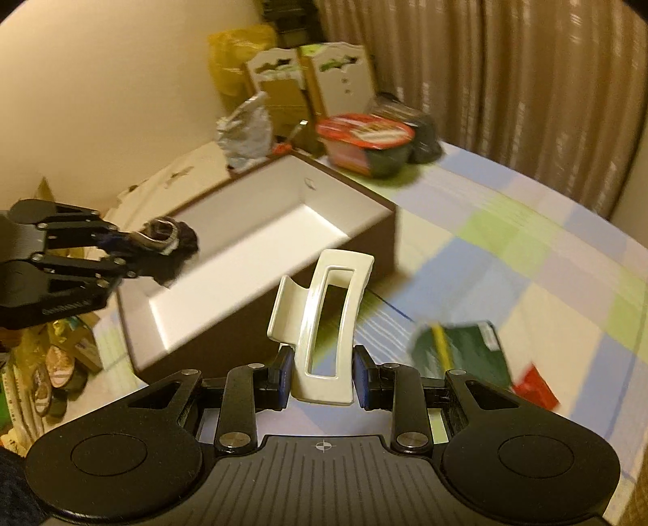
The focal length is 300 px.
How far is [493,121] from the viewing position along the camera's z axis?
1.139m

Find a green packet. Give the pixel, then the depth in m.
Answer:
(462,352), 0.279 m

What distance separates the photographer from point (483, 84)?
104.0cm

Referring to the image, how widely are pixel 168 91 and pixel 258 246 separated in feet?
4.498

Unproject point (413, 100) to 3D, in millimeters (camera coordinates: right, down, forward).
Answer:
(522, -999, 1376)

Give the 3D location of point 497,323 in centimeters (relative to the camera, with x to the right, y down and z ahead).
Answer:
(22.0, 4.9, 32.3)

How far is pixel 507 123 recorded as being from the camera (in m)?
1.091

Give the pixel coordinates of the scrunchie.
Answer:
(172, 241)

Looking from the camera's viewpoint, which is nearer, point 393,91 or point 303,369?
point 303,369

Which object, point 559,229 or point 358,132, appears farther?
point 358,132

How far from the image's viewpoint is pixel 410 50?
1151 millimetres

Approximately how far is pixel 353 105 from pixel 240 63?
2.025 ft

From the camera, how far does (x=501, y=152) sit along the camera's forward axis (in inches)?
48.12

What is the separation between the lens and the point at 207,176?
1.240m

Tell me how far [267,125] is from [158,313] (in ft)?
3.242

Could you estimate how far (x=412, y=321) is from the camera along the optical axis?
354mm

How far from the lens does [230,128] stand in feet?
3.488

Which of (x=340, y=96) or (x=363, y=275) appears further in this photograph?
(x=340, y=96)

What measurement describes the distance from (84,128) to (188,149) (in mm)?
628
